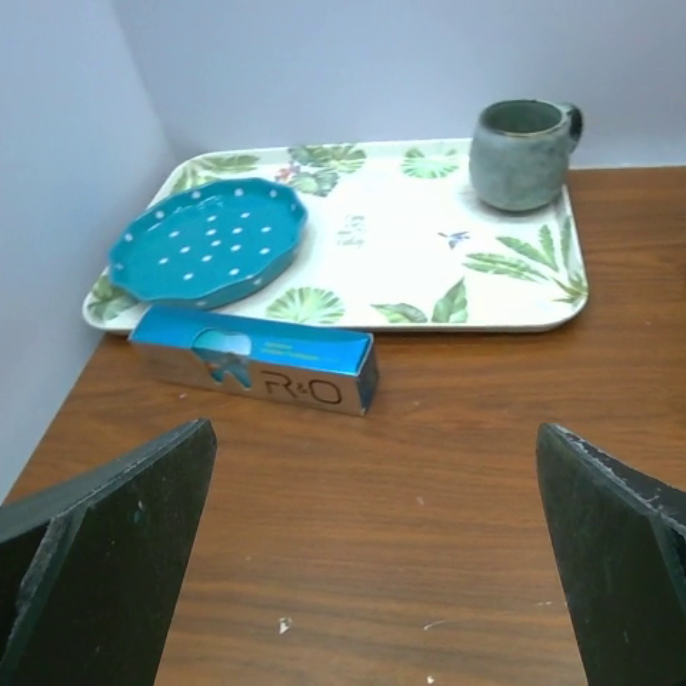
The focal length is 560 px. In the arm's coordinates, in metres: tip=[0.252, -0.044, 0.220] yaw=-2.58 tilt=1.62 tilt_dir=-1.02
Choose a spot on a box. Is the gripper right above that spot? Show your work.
Box: pixel (319, 368)
Going straight down, the gripper lands at: (425, 665)
Error right in the picture ~ -0.064 m
Error up in the picture ~ 0.174 m
Picture right, in the arm's axes = (cos(yaw), sin(yaw)) = (cos(-2.58), sin(-2.58)) = (-0.846, -0.533)
Picture up, in the arm's axes = (-sin(yaw), cos(yaw)) = (0.533, -0.846)
Move = error right * picture right + error up * picture up = -0.064 * (-0.846, -0.533) + 0.174 * (0.533, -0.846) = (0.147, -0.113) m
New position = tip + move = (0.252, -0.044) + (0.147, -0.113) = (0.399, -0.157) m
Distance to move = sqrt(0.147**2 + (-0.113)**2) = 0.185 m
Lined up (within 0.02 m)? 0.185 >= 0.02, so no
